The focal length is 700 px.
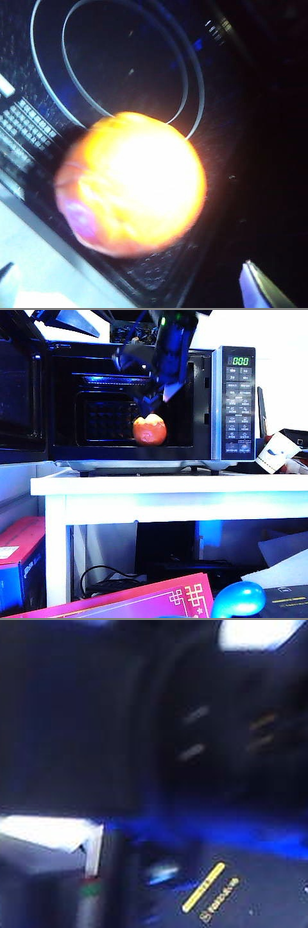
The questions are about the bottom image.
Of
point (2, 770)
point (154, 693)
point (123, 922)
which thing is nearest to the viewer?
point (2, 770)

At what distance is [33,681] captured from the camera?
0.149 meters

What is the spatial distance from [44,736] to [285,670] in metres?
0.059

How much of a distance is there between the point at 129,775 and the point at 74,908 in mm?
54

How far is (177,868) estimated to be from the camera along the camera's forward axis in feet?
0.690

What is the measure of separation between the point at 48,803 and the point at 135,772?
2.7cm

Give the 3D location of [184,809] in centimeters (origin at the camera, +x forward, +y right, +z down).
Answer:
(17.9, 0.8, 0.9)

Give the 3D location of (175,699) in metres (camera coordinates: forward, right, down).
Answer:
(0.176, 0.005, -0.019)

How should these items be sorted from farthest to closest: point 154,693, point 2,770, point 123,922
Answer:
point 123,922 > point 154,693 > point 2,770

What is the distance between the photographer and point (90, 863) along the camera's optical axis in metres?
0.211

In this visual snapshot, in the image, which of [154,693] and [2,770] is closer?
[2,770]

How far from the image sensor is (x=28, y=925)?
198 millimetres

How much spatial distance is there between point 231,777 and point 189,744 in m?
0.013

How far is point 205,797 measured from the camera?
174 mm

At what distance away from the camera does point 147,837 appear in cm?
19.8

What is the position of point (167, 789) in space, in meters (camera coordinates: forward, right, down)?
(0.178, 0.003, 0.004)

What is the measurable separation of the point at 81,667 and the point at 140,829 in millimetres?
51

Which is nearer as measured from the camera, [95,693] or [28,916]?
[95,693]

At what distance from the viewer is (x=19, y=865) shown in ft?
0.666

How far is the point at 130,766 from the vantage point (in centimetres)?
17.2

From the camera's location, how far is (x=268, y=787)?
6.51 inches

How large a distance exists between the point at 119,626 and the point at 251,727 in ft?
0.132
